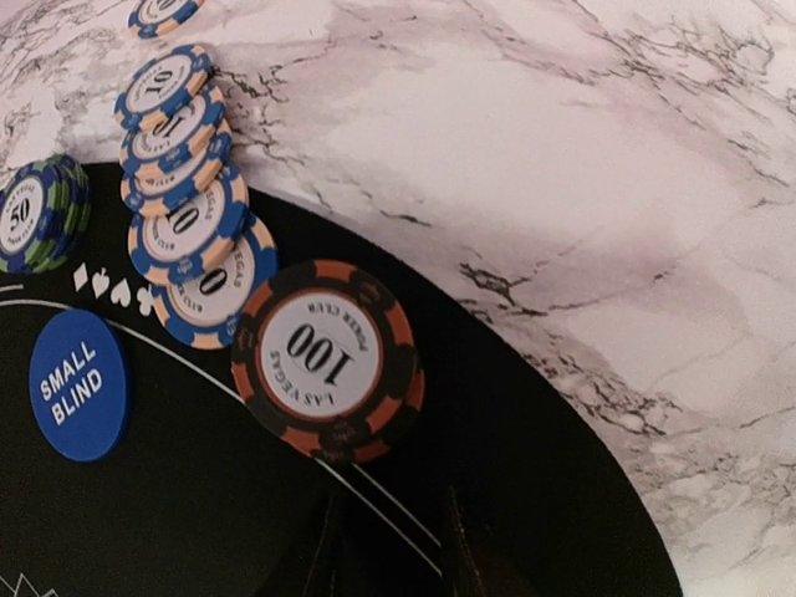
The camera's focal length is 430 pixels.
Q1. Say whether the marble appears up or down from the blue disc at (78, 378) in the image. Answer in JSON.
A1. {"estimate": "up"}

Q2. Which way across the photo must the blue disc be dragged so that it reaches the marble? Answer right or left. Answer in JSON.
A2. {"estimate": "right"}

